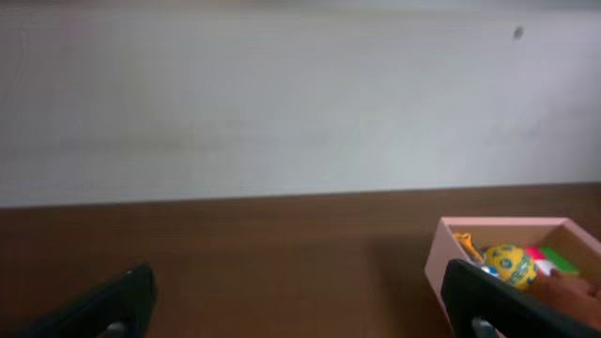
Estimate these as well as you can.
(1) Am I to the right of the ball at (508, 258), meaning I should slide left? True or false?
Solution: False.
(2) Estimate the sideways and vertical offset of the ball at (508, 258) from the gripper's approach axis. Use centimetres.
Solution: Right 28.3 centimetres, down 21.8 centimetres.
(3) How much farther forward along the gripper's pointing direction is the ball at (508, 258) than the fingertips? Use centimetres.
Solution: 24.7 centimetres.
